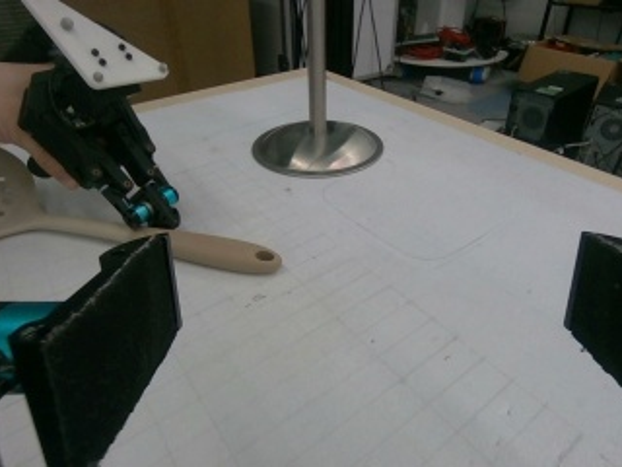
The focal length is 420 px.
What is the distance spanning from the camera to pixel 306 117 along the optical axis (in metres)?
0.56

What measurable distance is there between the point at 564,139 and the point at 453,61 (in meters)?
1.44

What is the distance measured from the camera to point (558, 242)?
0.33m

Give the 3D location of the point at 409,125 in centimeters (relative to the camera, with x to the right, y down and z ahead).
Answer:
(12.5, -13.7, 53.4)

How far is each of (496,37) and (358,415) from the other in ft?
11.62

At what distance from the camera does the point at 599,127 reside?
1500 mm

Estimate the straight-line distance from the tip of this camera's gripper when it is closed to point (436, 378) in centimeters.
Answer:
15.1

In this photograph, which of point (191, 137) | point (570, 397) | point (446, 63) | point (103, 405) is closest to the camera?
point (103, 405)

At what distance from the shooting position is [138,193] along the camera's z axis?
32.8cm

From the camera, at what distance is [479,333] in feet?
0.84

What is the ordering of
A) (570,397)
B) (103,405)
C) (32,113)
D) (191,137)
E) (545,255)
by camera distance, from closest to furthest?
(103,405) < (570,397) < (32,113) < (545,255) < (191,137)

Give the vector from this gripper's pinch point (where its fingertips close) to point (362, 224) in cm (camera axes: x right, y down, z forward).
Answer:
(3.1, -1.4, 24.4)

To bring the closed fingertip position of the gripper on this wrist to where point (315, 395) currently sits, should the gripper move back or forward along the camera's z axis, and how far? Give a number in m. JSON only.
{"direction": "forward", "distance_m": 0.114}

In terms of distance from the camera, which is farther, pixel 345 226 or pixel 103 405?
pixel 345 226

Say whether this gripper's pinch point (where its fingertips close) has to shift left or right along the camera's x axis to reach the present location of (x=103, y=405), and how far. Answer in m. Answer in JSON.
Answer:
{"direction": "left", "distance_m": 0.045}

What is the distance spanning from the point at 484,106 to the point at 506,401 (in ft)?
8.82

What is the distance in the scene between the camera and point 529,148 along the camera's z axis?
472 millimetres

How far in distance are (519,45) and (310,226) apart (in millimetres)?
3369

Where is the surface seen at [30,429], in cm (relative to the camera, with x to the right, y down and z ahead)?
(-14.2, 9.9, 21.7)

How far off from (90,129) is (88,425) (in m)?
0.29

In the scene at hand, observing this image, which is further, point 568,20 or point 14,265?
point 568,20

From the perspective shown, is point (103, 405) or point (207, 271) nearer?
point (103, 405)

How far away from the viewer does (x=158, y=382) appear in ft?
0.78

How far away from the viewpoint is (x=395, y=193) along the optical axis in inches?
15.62

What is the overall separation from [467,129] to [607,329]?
0.49m

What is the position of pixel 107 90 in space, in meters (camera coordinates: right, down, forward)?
(-0.134, -0.094, 0.282)

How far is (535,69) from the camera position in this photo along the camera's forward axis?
246.4cm
